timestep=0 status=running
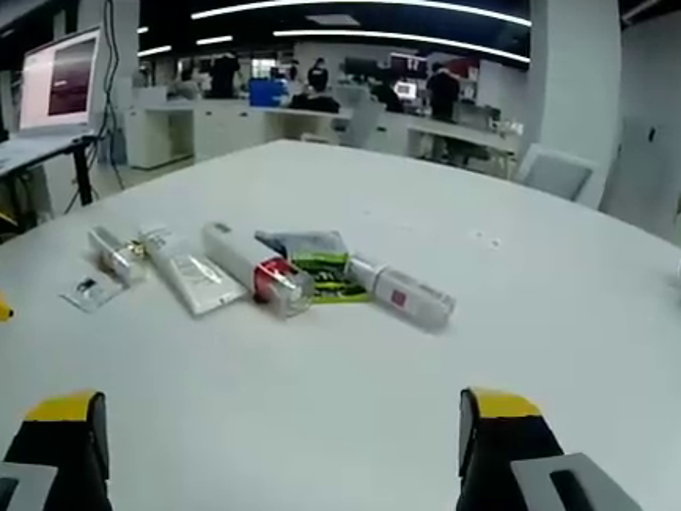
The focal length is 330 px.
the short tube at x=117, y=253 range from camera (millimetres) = 320
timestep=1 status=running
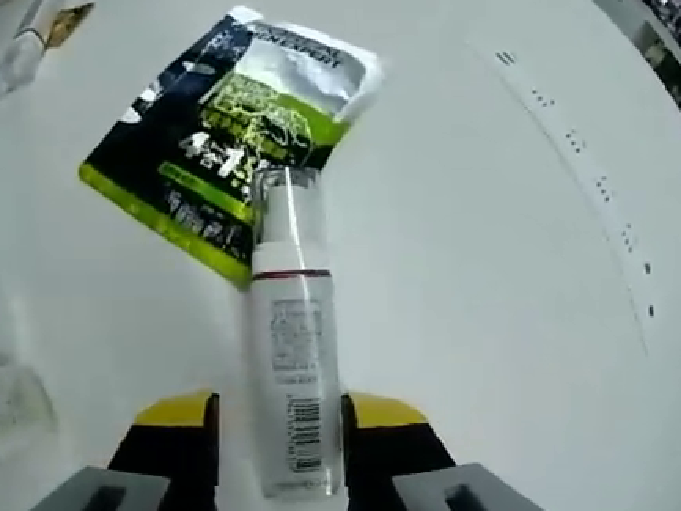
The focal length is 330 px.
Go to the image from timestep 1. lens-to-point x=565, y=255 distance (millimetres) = 167
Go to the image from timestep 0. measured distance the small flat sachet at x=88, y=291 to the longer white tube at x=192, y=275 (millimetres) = 128
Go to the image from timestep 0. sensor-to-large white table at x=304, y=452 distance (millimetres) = 192
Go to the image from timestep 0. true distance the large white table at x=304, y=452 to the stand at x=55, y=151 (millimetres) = 644
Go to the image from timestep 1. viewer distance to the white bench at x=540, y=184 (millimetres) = 178
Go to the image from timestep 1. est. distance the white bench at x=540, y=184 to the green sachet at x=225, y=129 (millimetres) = 186
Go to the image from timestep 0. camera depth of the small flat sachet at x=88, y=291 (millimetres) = 290
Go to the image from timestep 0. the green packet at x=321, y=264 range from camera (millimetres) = 398
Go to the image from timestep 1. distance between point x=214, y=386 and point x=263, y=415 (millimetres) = 31
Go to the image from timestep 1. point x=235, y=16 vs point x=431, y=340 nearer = point x=431, y=340
